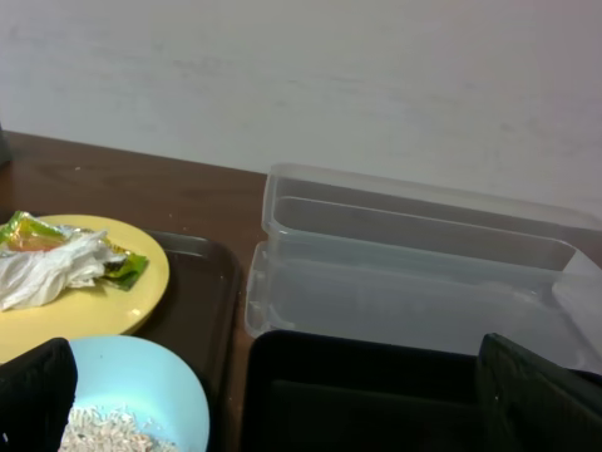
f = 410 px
Between the spot at (116, 67) and the spot at (29, 224), what's closest to the camera? Answer in a sentence.
=> Of the spot at (116, 67) and the spot at (29, 224), the one in front from the camera's view is the spot at (29, 224).
Is it the case that the spot at (428, 245) lies farther from the camera than the spot at (269, 192)?
=> Yes.
At what distance from the camera does the spot at (269, 215) appear? Answer in a sentence.
=> From the lens, the spot at (269, 215) is about 29.5 cm away.
Estimate how far from the lens the spot at (299, 428) is. Answer in a sentence.
=> The camera is separated from the spot at (299, 428) by 26.5 cm.
What's the depth to the spot at (556, 268)? Answer in a sentence.
=> The z-distance from the camera to the spot at (556, 268) is 43.7 cm.
